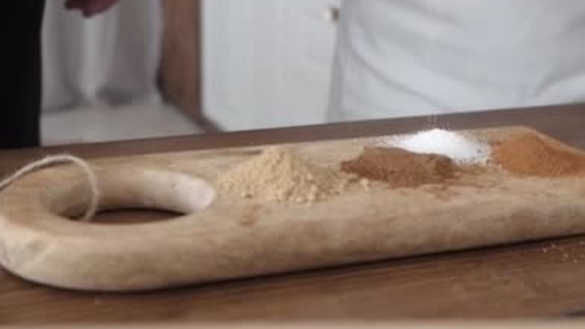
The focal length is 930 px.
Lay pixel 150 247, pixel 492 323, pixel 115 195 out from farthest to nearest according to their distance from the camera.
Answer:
pixel 115 195 → pixel 150 247 → pixel 492 323

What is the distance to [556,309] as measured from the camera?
1.65ft

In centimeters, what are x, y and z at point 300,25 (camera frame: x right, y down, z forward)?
(2, -35, 233)

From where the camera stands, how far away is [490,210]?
0.58m

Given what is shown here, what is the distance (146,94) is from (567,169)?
2736 mm

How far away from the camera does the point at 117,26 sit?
3.18 meters

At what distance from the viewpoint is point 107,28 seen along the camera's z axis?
10.3 feet

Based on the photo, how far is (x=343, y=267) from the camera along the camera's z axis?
1.84 feet

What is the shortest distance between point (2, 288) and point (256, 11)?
212cm

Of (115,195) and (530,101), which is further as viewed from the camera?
(530,101)

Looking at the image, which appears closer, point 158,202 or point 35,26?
point 158,202

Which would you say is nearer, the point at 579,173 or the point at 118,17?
the point at 579,173

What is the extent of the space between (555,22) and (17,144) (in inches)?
24.6

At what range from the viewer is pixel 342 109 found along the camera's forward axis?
118 cm

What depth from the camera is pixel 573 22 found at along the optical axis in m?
1.06

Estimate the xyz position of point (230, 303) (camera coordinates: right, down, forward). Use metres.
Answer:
(-0.03, 0.08, 0.52)

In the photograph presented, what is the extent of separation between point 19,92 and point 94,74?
7.14 ft

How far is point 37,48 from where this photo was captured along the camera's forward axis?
103 cm

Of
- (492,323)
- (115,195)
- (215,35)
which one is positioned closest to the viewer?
(492,323)

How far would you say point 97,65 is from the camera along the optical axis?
10.3ft

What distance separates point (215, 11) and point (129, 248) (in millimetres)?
2372

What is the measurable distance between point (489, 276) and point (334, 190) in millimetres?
112

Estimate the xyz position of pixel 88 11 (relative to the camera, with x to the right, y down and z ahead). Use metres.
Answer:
(-0.25, -0.19, 1.14)
